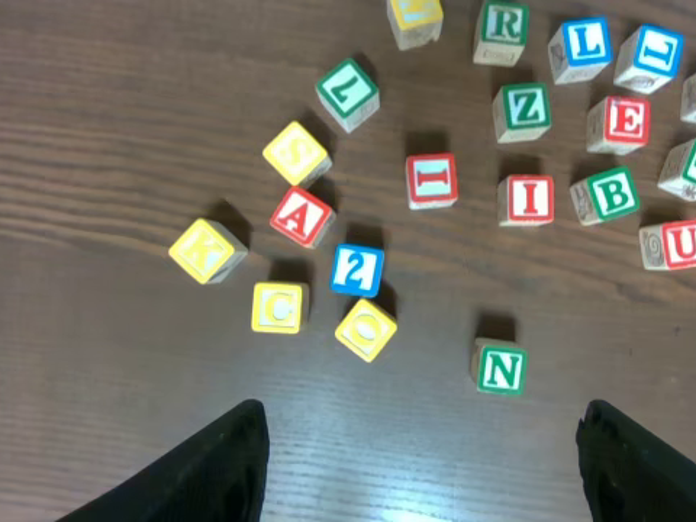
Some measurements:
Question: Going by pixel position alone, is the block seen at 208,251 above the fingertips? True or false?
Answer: True

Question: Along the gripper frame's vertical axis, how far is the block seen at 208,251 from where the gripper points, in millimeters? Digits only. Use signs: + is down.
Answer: 50

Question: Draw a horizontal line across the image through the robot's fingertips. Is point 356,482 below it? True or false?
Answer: True

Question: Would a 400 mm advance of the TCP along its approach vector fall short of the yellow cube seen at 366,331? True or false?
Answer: False

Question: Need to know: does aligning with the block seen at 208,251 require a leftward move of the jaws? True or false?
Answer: True

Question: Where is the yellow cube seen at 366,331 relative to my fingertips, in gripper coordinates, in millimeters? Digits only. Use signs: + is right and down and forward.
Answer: (-33, 98, 177)

